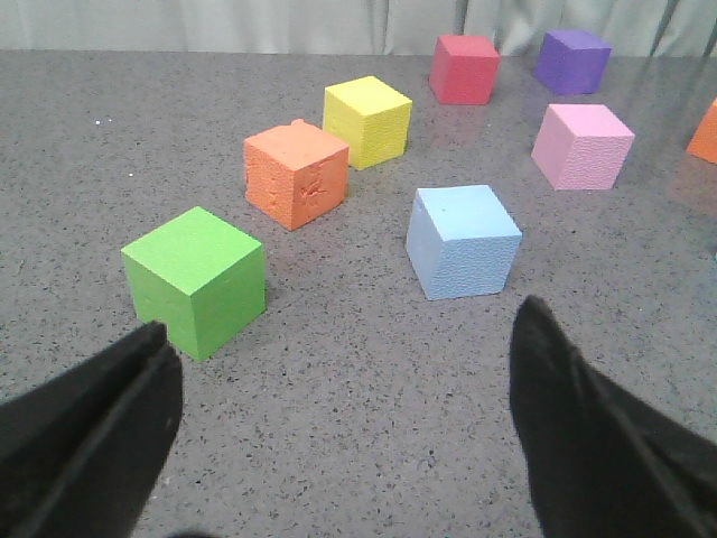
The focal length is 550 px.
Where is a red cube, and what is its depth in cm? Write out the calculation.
Pixel: (466, 61)
Endpoints: (464, 36), (464, 103)
Size in pixels = 103 - 36 = 67 px
True size ≈ 7.8 cm
Distance from the camera = focal length * true size / size in pixels = 550 * 7.8 / 67 = 64.0 cm
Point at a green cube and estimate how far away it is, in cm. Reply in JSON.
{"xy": [195, 269], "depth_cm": 32.5}
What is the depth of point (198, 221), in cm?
35.8
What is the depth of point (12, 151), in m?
0.505
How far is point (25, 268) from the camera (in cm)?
39.8
